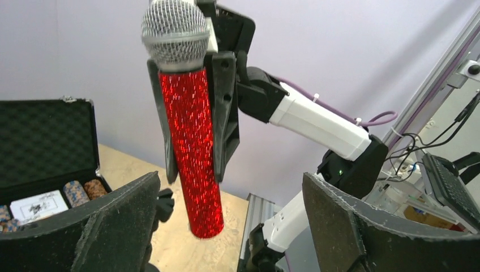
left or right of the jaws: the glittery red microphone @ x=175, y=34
Left

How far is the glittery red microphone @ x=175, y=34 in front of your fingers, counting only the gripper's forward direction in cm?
About 8.6 cm

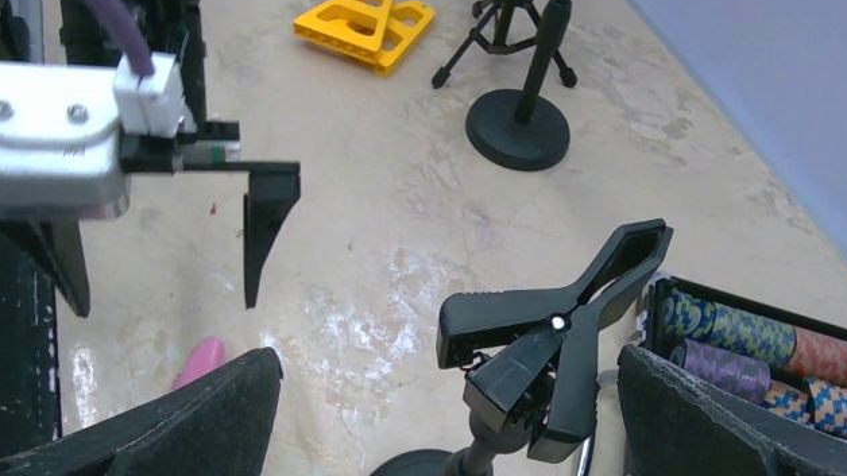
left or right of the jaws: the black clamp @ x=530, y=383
Right

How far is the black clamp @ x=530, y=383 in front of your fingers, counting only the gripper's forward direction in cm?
About 0.5 cm

